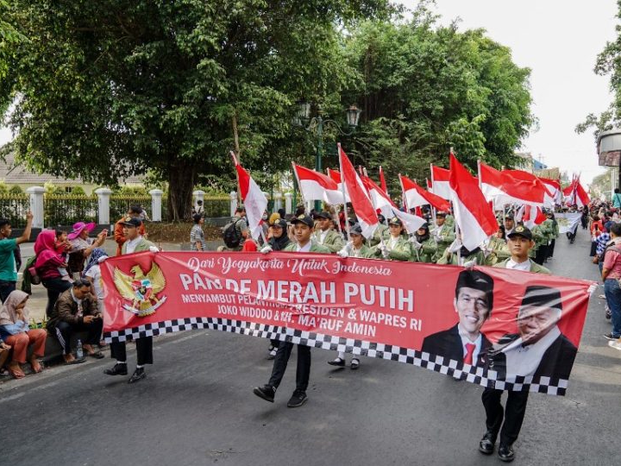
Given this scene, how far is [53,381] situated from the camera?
6457mm

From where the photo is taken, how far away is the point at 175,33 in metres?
17.4

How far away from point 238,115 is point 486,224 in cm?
1390

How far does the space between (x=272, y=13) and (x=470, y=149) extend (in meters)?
15.6

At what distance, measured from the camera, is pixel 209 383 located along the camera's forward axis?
6.26 m

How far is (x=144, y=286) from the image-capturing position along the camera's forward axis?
645 centimetres

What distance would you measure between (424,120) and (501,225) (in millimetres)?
19187

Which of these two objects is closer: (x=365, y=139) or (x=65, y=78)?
(x=65, y=78)

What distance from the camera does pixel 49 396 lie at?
594cm

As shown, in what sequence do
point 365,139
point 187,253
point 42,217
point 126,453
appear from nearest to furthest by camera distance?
1. point 126,453
2. point 187,253
3. point 42,217
4. point 365,139

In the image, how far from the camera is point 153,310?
639 cm

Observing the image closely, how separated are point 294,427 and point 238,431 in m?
0.50

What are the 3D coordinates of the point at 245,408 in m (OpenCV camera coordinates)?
(-0.64, 1.71, 5.49)

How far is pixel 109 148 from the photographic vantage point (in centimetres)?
2158

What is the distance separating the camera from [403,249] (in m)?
8.47

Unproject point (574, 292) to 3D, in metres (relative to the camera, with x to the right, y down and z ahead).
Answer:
(2.05, 0.46, 4.33)

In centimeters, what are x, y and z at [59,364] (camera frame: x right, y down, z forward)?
(-322, 168, 721)

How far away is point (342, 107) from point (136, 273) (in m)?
24.6

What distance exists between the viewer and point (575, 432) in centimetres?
503

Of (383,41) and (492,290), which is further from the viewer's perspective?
(383,41)

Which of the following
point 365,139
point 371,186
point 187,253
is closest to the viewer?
point 187,253

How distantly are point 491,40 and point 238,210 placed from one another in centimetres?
3389

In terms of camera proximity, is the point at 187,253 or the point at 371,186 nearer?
the point at 187,253
